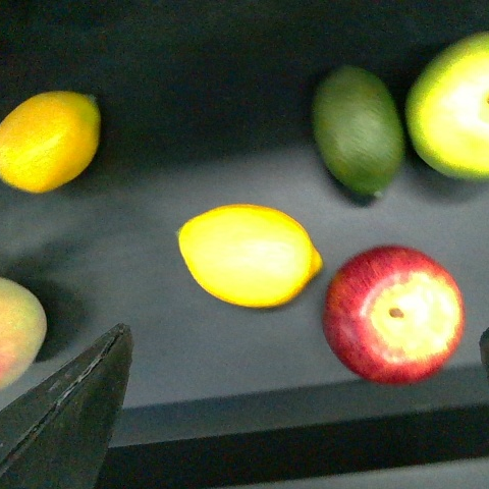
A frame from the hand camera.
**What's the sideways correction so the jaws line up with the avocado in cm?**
Right by 4.4 centimetres

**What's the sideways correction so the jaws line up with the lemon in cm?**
Left by 2.2 centimetres

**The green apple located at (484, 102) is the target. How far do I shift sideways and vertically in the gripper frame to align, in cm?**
Right by 11.0 centimetres / up by 2.9 centimetres

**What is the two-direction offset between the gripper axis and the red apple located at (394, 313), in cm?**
Right by 5.9 centimetres / down by 6.9 centimetres

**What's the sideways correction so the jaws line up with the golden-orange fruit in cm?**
Left by 16.2 centimetres

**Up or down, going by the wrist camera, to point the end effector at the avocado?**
Up

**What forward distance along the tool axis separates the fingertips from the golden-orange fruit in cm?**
19.8 centimetres

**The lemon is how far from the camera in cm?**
24.9 centimetres

